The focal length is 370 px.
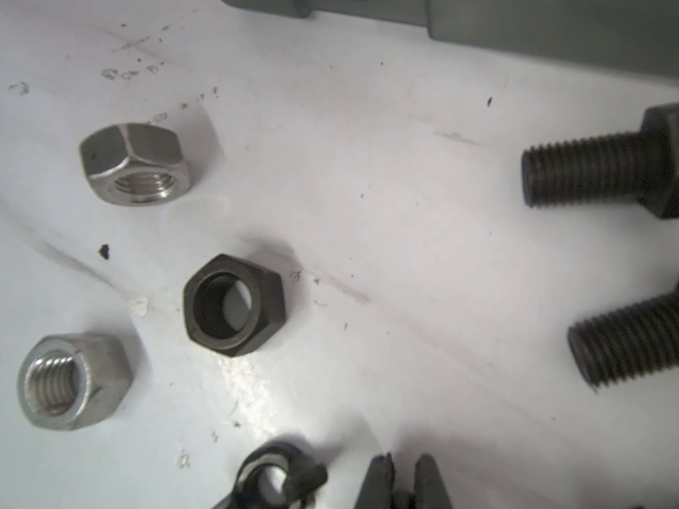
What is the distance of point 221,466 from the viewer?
0.114 meters

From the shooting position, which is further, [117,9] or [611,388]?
[117,9]

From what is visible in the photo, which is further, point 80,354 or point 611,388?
point 80,354

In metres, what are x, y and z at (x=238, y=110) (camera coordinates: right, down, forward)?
(-0.031, -0.043, 0.127)

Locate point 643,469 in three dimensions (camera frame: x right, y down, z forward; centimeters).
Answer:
(7.7, 5.1, 8.2)

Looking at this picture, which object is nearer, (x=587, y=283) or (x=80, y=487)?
(x=587, y=283)

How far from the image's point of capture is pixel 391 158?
111 mm

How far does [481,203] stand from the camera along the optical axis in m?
0.102

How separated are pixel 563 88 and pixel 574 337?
6.6cm

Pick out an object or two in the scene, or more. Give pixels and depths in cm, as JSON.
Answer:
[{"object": "black wing nut", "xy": [263, 488], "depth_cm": 10.7}]

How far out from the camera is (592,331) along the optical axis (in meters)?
0.080

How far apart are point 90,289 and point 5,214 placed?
42 millimetres

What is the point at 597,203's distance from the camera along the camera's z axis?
93 mm

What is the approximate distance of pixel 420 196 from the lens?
4.22 inches

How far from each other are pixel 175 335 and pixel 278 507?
0.184 ft

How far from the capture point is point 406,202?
0.355ft

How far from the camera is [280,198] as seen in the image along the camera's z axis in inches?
4.70

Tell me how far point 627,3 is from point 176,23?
13.5cm
